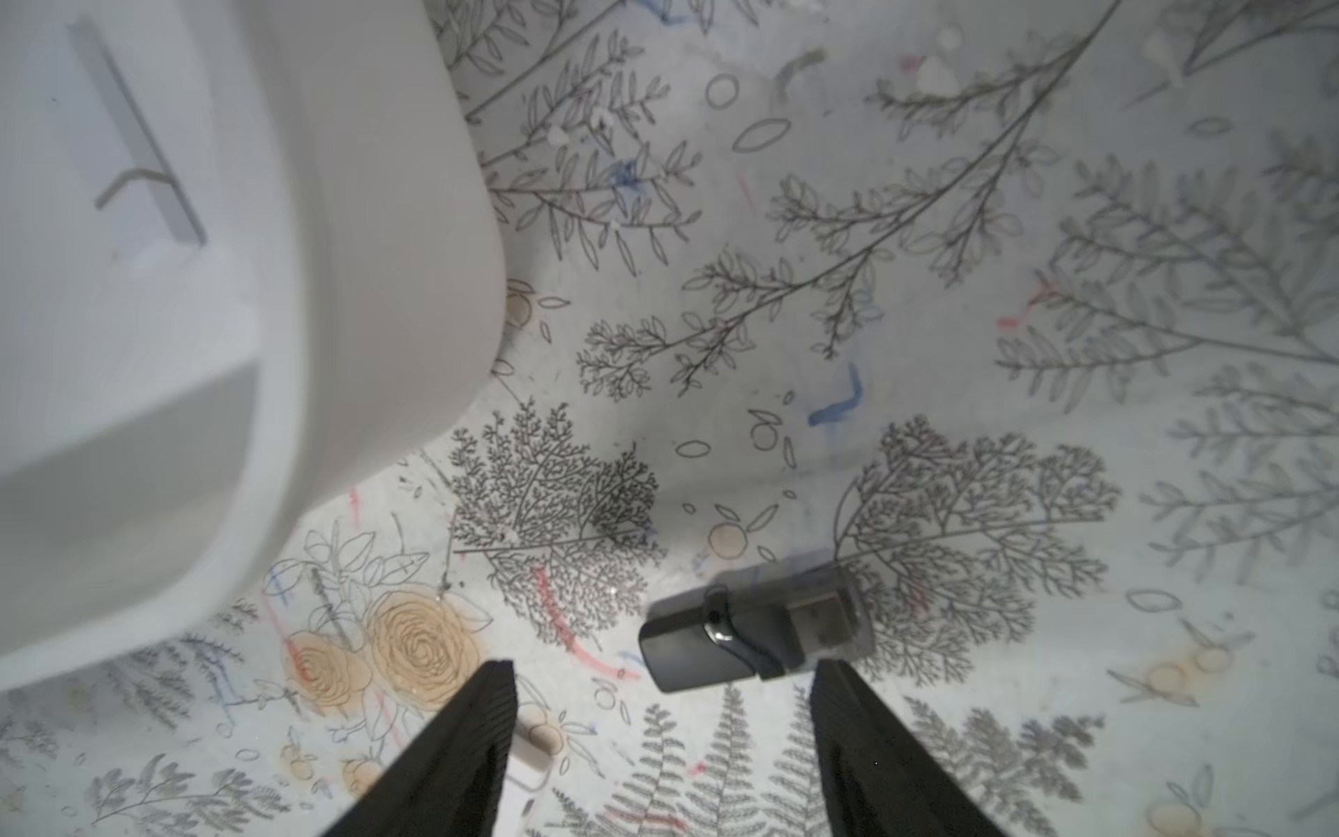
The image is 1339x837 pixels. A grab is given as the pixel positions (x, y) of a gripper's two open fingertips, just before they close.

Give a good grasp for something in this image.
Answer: [[720, 545], [773, 707]]

